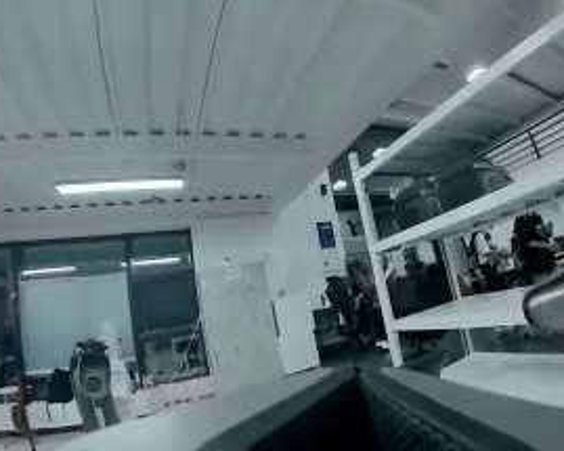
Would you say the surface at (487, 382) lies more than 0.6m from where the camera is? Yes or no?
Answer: Yes.
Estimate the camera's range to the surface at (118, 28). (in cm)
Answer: 170.3
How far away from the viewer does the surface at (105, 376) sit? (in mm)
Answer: 2905
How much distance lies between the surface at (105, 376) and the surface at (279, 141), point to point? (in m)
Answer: 2.987
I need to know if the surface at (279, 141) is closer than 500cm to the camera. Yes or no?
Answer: Yes.
